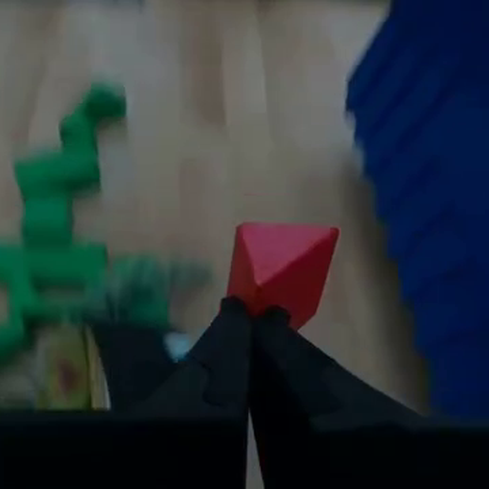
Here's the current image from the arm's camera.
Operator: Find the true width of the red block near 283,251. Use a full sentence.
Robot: The physical width of the red block near 283,251 comes out to 2.5 cm.
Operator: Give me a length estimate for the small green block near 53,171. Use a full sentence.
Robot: The span of the small green block near 53,171 along its longest direction is 6.1 cm.
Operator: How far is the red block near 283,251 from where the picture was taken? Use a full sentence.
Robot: The red block near 283,251 appears at a camera distance of 10.6 cm.
